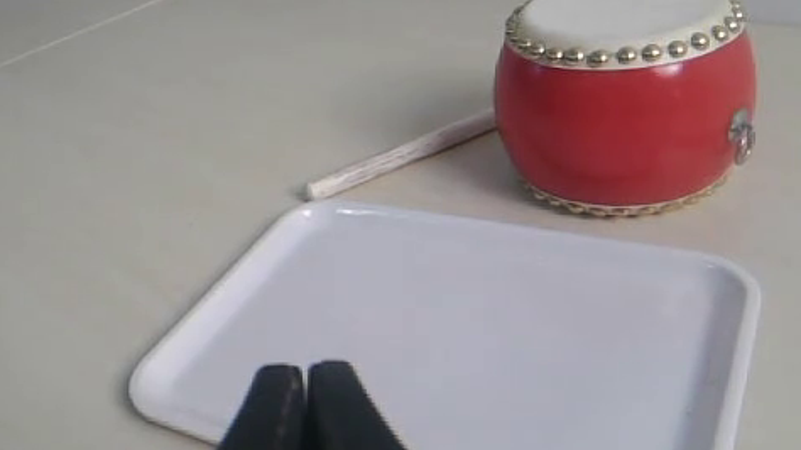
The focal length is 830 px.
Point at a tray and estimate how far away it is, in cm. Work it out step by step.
Location: (558, 374)
Endpoints: (177, 325), (735, 432)
Size in the image = sqrt((735 - 177)^2 + (432 - 325)^2) = 568 px
Real size: about 26.5 cm
Depth = focal length * real size / size in the image = 830 * 26.5 / 568 = 38.7 cm
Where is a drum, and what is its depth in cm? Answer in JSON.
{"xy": [626, 82], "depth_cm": 42.8}
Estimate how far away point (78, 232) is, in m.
0.57
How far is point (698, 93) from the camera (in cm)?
42.9
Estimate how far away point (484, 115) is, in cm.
59.2
